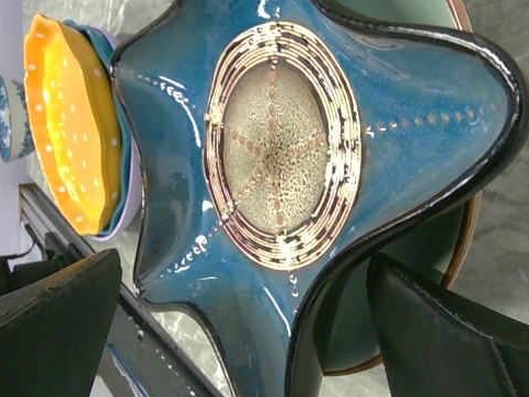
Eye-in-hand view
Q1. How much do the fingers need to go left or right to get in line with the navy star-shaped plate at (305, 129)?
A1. 2.4 cm to the right

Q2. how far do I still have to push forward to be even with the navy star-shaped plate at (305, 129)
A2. 5.1 cm

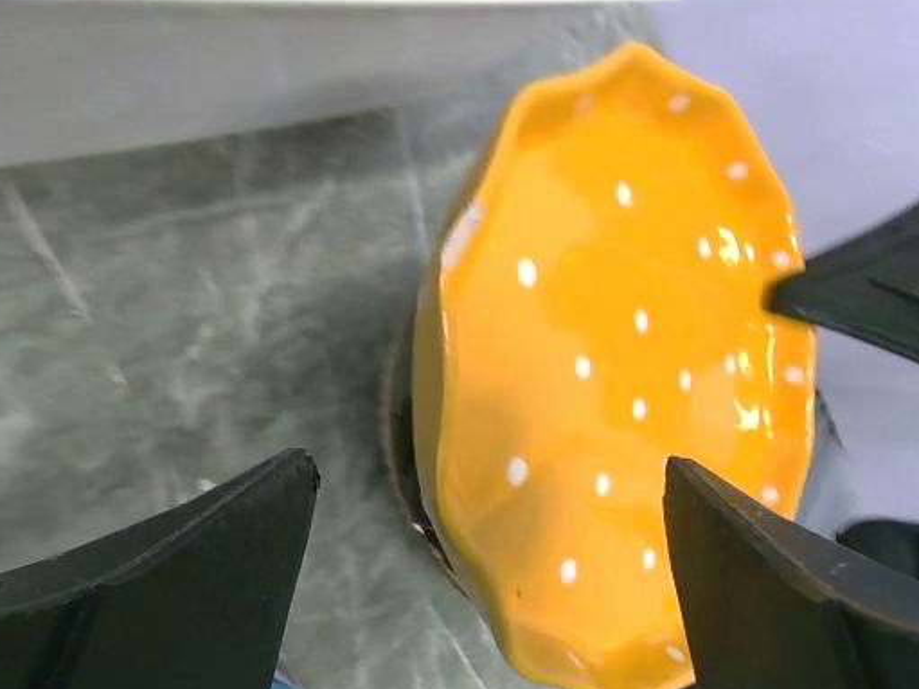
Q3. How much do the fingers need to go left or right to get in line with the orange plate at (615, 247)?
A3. 3.6 cm to the right

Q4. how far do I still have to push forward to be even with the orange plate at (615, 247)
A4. 9.5 cm

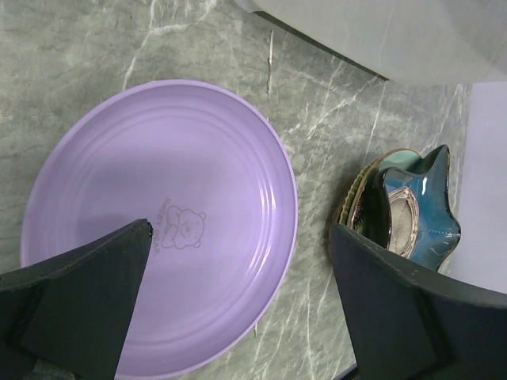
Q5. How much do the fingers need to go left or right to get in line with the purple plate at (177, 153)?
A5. 5.0 cm to the left

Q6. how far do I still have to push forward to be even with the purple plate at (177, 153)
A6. 8.2 cm

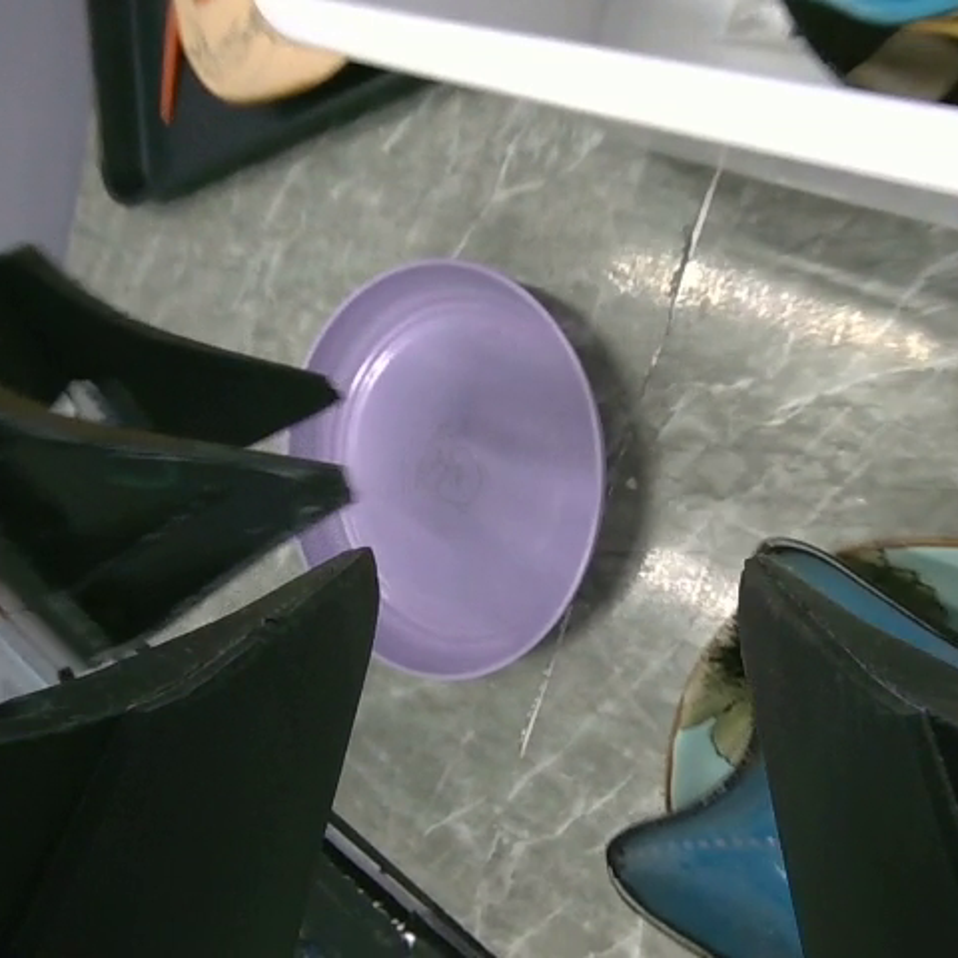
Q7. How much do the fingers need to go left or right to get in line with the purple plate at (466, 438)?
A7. 5.3 cm to the left

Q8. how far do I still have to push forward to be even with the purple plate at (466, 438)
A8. 18.4 cm

